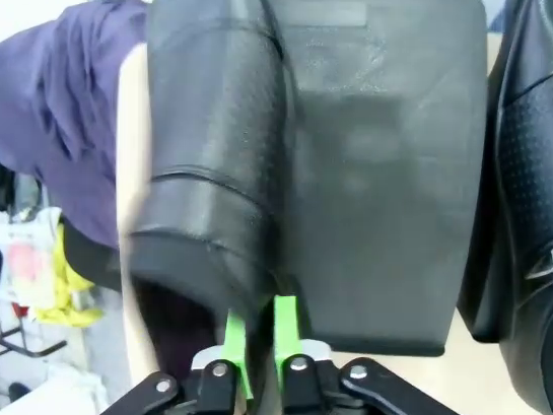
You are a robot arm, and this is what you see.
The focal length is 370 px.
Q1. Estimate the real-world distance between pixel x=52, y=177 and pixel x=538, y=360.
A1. The distance is about 34.5 in.

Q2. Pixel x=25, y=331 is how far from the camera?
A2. I'd say 61.1 in.

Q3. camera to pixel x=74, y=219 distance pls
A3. About 31.8 in.

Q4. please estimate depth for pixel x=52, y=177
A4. The depth is 28.4 in.

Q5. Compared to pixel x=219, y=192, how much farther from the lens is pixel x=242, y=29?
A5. Around 1.4 in deeper.

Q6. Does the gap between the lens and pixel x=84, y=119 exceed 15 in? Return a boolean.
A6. true

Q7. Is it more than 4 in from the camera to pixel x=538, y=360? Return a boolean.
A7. true

